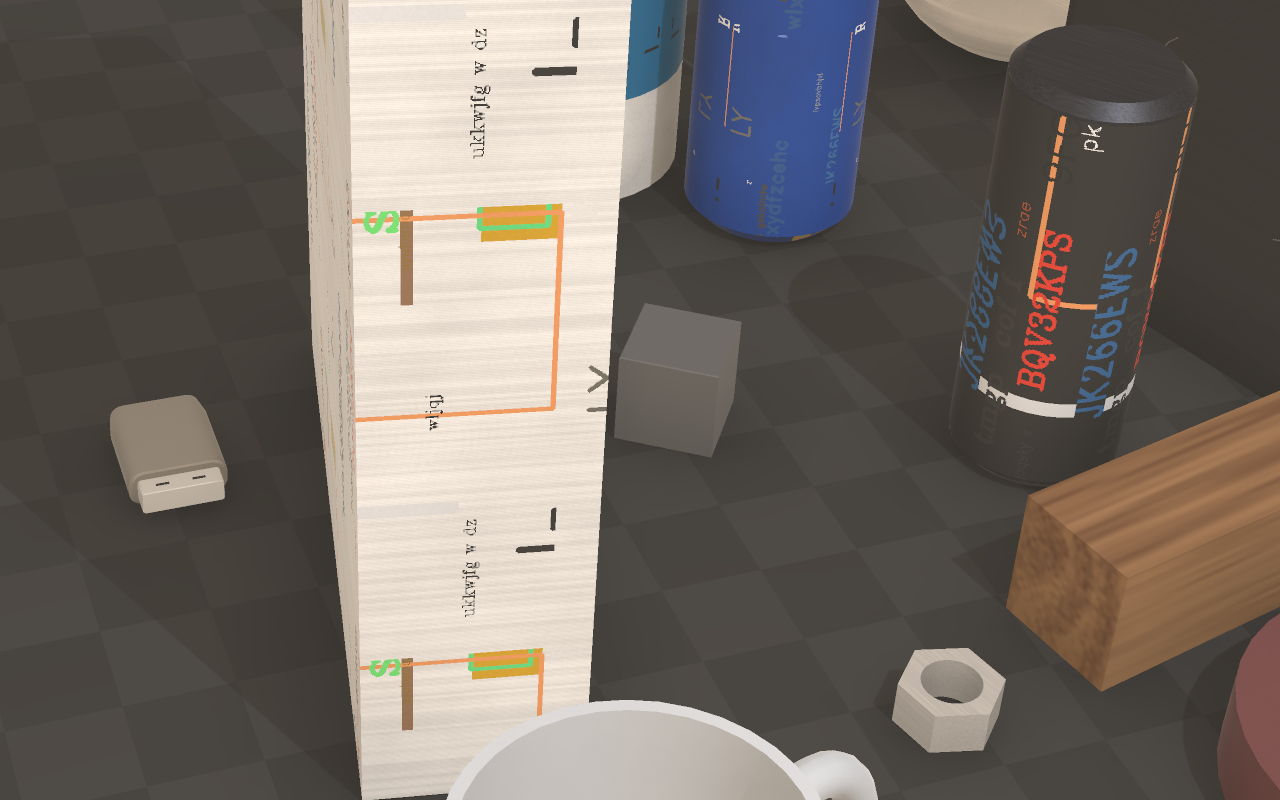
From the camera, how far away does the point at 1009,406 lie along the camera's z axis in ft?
2.345

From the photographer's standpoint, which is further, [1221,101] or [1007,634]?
[1221,101]

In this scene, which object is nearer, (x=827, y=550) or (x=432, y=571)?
(x=432, y=571)

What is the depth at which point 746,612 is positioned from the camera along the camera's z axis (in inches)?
26.74

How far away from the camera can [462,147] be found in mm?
501

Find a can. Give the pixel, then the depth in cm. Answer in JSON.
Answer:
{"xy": [1069, 250], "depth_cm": 67.8}

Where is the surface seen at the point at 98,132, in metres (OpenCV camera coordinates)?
(-0.196, -0.097, 0.868)

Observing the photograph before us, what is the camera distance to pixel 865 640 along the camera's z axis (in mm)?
673

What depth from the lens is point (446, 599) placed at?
1.890ft

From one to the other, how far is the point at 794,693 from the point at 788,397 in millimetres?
135

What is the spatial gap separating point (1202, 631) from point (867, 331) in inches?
6.66

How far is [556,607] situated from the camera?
0.584 meters

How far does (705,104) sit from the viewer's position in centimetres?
81.2

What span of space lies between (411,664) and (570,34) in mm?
175

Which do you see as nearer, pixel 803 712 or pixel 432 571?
pixel 432 571

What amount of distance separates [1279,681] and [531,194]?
256mm

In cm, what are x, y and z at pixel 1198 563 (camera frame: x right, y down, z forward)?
(15.2, 4.5, 65.4)

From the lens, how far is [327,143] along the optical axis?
23.37 inches

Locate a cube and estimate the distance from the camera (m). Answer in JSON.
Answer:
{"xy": [677, 379], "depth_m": 0.721}
